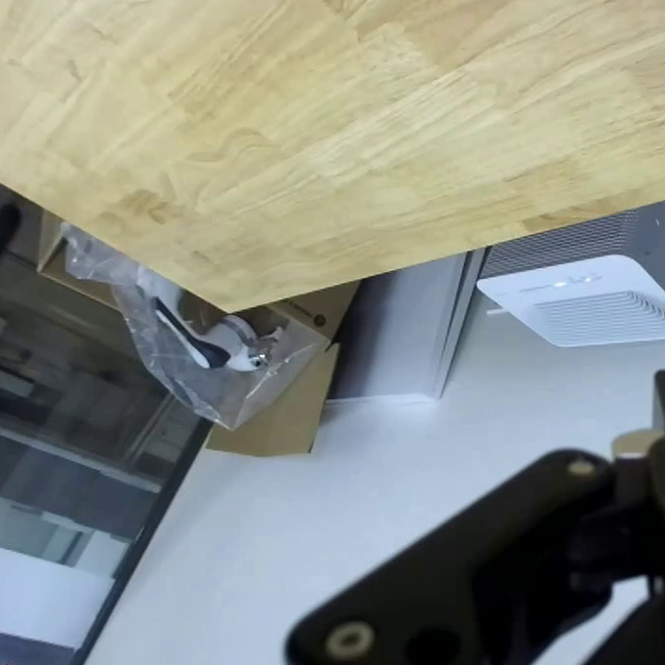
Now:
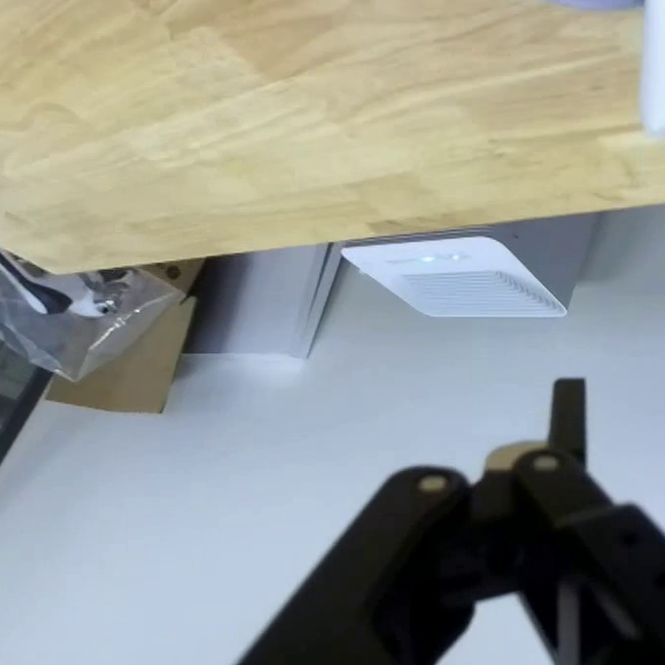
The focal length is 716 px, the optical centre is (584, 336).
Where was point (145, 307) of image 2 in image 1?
[294, 356]
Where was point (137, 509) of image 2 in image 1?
[287, 548]
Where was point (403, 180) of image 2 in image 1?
[560, 166]
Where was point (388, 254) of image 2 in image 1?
[522, 282]
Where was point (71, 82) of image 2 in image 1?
[265, 103]
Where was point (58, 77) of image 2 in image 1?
[254, 99]
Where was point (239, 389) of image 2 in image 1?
[377, 431]
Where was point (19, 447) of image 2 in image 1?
[183, 495]
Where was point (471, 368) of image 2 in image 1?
[602, 395]
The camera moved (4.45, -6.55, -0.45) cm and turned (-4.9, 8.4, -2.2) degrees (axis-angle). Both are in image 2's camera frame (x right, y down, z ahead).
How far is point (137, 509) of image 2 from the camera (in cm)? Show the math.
In image 1: (287, 548)
Lens distortion: small
With the camera's turn undone = (287, 548) rotated by (4.9, -8.4, 2.2) degrees = (156, 482)
Disparity in y = 482 - 509 = -27 px
Pixels from centre = 482 - 336 = 146 px
Depth = (focal length × move down - pixels from centre × move ahead) / disparity = (716 × (-6.55) - 146 × (-0.45)) / (-27) = (-4689.8 - (-65.7)) / (-27) = -4624.1 / (-27) = 171.3 cm
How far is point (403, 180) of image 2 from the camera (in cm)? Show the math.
In image 1: (560, 166)
Lens distortion: small
With the camera's turn undone = (560, 166) rotated by (4.9, -8.4, 2.2) degrees = (460, 94)
Disparity in y = 94 - 180 = -86 px
Pixels from centre = 94 - 336 = -242 px
Depth = (focal length × move down - pixels from centre × move ahead) / disparity = (716 × (-6.55) - (-242) × (-0.45)) / (-86) = (-4689.8 - 108.9) / (-86) = -4798.7 / (-86) = 55.8 cm
